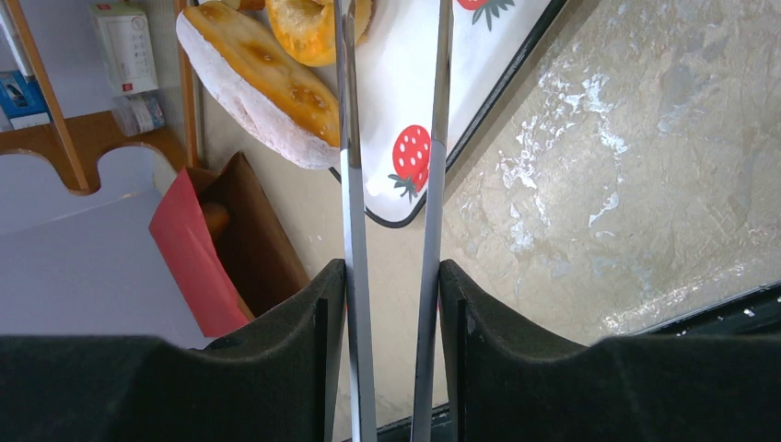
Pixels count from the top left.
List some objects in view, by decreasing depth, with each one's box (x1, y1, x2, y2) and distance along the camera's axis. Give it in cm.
clear plastic container: [112, 93, 165, 136]; 59.0 cm
wooden shelf: [0, 0, 198, 195]; 49.4 cm
red cardboard box: [149, 153, 309, 337]; 49.1 cm
orange and white bread: [176, 2, 339, 169]; 29.3 cm
white strawberry-print tray: [356, 0, 565, 227]; 27.6 cm
orange and white bread: [266, 0, 372, 66]; 27.1 cm

